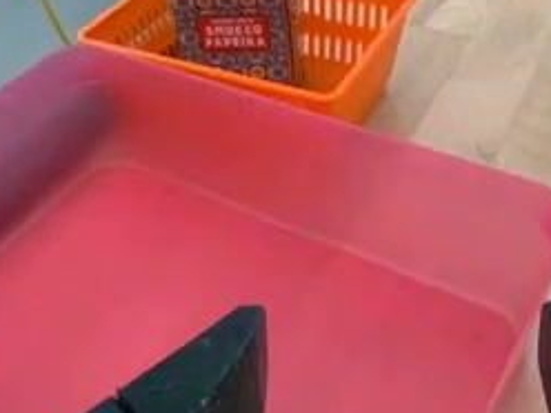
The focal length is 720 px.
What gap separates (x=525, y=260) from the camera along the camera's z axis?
10.81 inches

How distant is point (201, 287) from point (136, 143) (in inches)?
3.81

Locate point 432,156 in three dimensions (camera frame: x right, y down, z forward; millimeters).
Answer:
(61, -19, 275)

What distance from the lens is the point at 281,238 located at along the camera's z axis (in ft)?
1.111

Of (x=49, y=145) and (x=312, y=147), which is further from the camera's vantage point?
(x=49, y=145)

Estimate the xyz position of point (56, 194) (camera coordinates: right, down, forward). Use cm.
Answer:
(-11.0, -0.6, 37.4)

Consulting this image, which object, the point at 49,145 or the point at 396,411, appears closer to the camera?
the point at 396,411

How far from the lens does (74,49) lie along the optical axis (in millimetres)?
355

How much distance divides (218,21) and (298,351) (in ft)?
0.592

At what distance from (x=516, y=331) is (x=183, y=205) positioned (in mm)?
170

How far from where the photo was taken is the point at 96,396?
28.8 cm

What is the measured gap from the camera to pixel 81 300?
12.77 inches

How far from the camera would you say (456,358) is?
0.283 metres

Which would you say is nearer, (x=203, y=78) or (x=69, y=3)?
(x=203, y=78)

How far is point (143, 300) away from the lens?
0.321 metres

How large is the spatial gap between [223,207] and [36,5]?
2159 mm

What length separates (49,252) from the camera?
0.348 m

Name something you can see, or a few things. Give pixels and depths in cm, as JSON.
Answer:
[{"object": "pink tray", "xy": [169, 307], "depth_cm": 31.7}]
